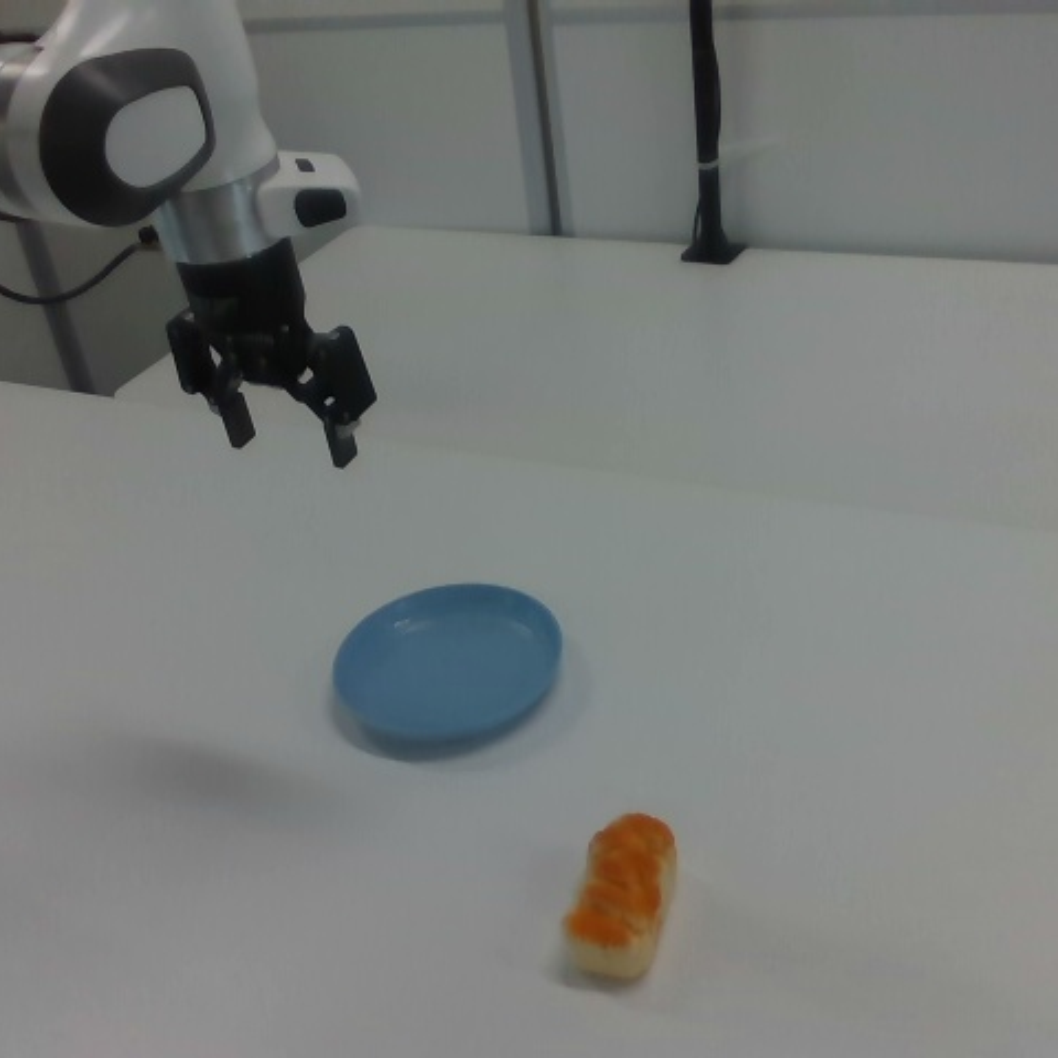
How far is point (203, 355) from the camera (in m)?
0.954
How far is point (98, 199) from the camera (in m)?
0.722
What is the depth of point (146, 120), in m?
0.723
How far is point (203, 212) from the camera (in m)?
0.812
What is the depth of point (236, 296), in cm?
85.2
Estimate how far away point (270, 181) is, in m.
0.823
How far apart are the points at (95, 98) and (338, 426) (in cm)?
28.4
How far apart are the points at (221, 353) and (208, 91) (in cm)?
20.1
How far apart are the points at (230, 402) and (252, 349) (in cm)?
7.1
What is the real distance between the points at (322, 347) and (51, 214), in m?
0.194
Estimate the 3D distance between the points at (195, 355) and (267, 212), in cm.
15.7
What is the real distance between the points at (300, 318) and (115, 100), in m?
0.212
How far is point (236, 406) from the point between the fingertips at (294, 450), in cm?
5.3
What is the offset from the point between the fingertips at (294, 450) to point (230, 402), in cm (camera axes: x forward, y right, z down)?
-0.3, -4.5, -3.5
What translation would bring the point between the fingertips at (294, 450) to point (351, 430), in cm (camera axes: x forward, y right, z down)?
-4.0, 4.6, -1.1
